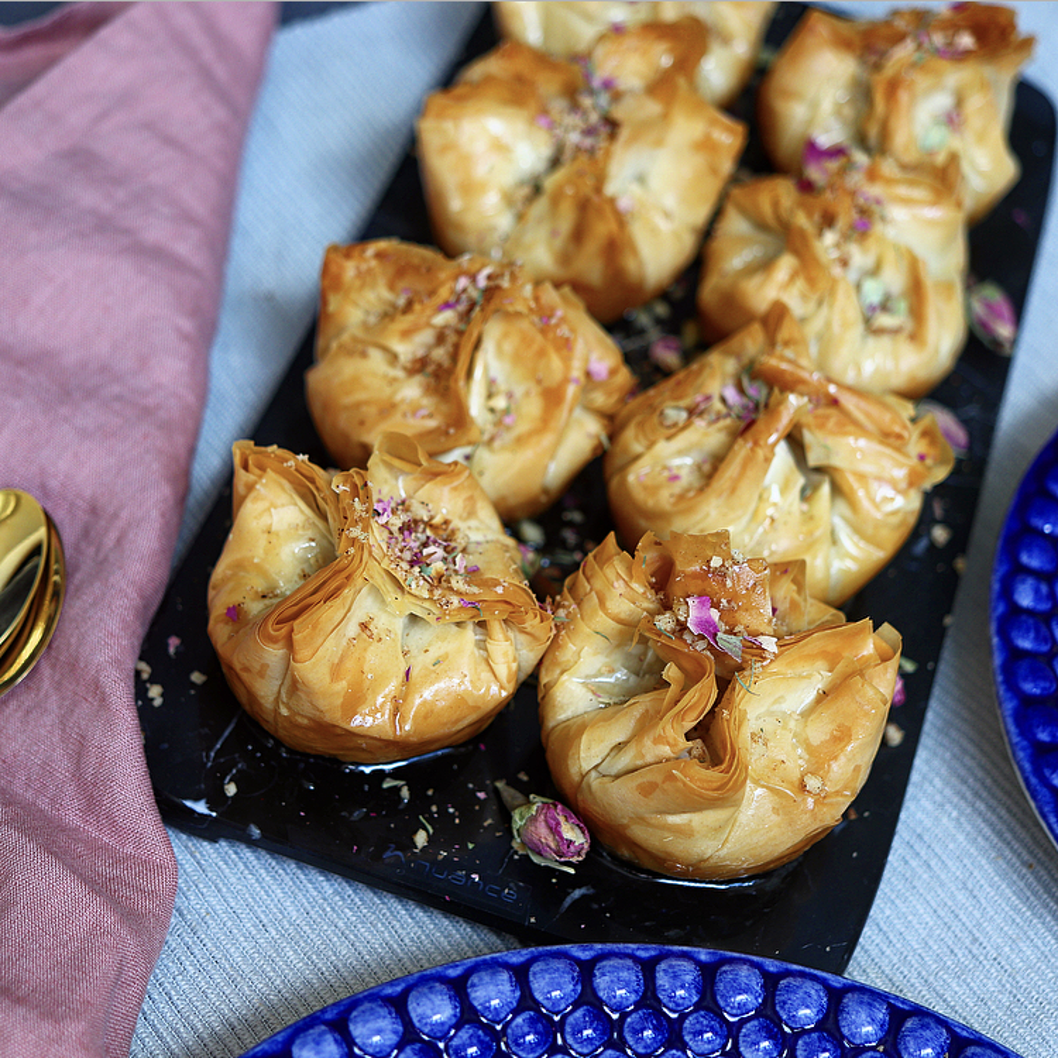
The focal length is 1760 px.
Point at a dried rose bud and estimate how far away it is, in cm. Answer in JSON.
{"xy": [549, 832], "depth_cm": 34.1}
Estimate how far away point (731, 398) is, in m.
0.386
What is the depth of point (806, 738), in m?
0.341
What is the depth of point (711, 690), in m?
0.331
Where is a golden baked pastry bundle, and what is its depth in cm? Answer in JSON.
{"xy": [708, 706], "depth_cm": 33.1}
